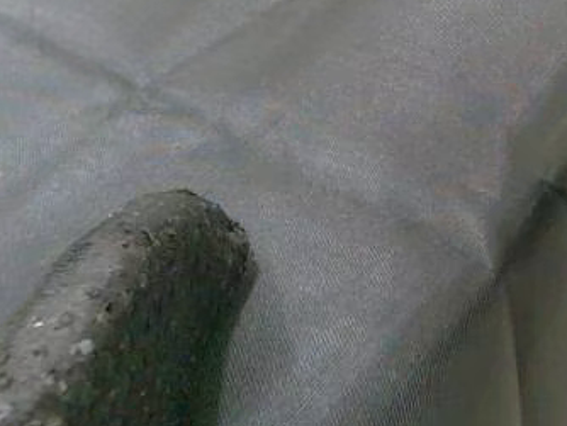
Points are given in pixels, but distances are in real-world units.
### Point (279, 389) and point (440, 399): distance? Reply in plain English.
Just about 0.022 m.

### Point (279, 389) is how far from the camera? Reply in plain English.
Roughly 0.094 m from the viewpoint.

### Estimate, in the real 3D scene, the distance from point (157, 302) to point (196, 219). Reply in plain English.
Close to 0.015 m.

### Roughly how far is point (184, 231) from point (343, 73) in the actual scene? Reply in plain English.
The distance is about 0.066 m.

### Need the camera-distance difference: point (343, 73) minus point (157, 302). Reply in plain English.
Estimated 0.061 m.

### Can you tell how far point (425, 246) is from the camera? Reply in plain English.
About 0.111 m from the camera.

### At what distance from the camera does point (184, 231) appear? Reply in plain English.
0.089 m.

